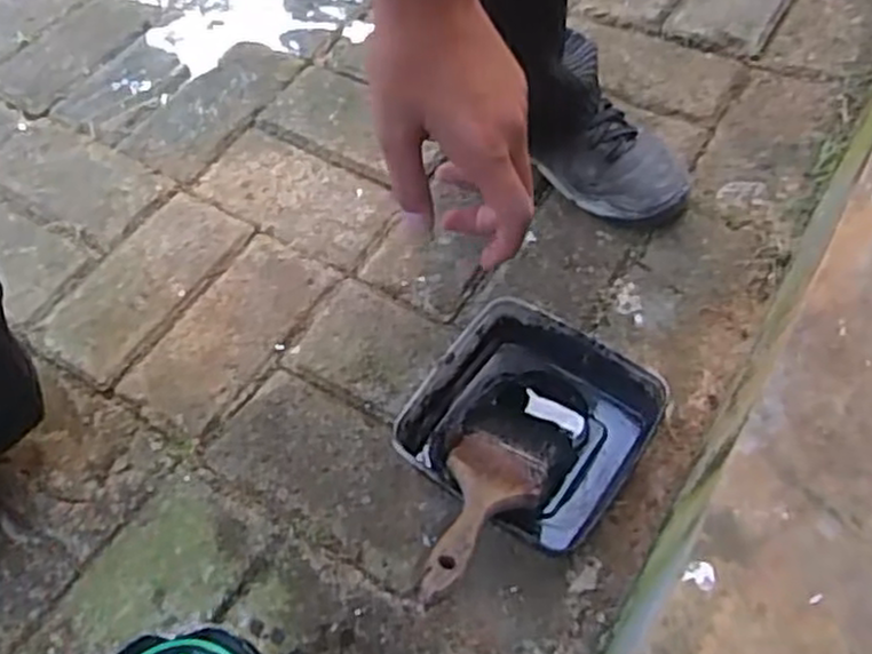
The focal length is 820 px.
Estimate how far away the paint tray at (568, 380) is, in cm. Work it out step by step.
Edge pixels: (439, 359), (630, 476)
Real span ≈ 17.0 cm
Span in pixels = sqrt((630 - 439)^2 + (476 - 359)^2) = 224 px
Distance = focal length * real span / span in pixels = 820 * 17.0 / 224 = 62.2 cm
